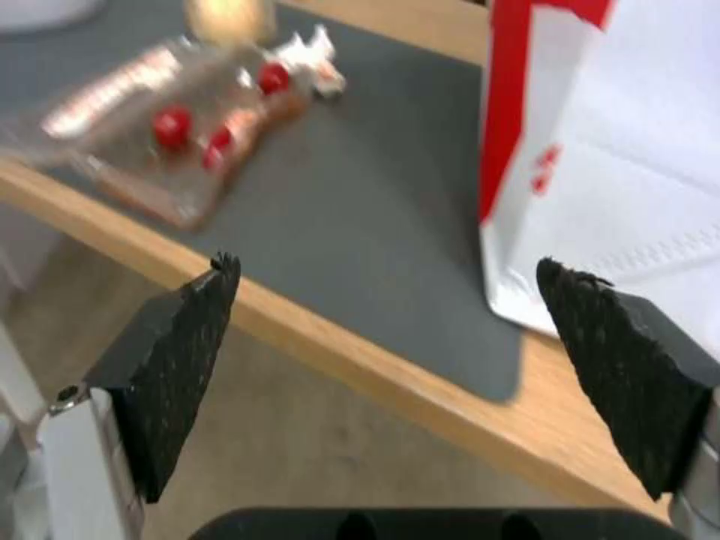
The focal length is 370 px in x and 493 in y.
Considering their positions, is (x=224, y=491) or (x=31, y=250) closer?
(x=224, y=491)

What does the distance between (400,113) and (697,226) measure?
0.27 meters

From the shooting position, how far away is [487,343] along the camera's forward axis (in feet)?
0.77

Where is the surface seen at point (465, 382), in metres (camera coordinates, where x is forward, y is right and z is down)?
(0.218, 0.062, 0.050)

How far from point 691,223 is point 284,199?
252 millimetres

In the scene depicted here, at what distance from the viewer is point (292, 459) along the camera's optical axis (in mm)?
921

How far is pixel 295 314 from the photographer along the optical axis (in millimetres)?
233

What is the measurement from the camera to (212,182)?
259mm

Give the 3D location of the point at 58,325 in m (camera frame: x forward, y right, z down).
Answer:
(1.076, -0.905, 0.125)

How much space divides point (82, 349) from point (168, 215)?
3.507ft

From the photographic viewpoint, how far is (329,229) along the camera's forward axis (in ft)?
0.91

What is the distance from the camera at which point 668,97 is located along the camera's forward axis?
16.1 centimetres

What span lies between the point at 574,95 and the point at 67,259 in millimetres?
1499

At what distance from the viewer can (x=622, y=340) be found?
0.295ft

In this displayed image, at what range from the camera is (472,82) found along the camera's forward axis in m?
0.46

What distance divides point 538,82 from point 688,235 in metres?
0.09

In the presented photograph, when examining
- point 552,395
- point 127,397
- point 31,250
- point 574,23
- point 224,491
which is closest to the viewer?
point 127,397

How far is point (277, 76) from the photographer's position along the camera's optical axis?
358 mm

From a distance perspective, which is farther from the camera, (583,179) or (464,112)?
(464,112)

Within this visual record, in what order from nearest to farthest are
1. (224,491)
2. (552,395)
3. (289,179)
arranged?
(552,395) < (289,179) < (224,491)

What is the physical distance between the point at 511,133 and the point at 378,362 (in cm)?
13.0

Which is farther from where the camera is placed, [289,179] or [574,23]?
[289,179]

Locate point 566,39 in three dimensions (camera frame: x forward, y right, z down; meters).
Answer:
(0.172, 0.097, -0.082)
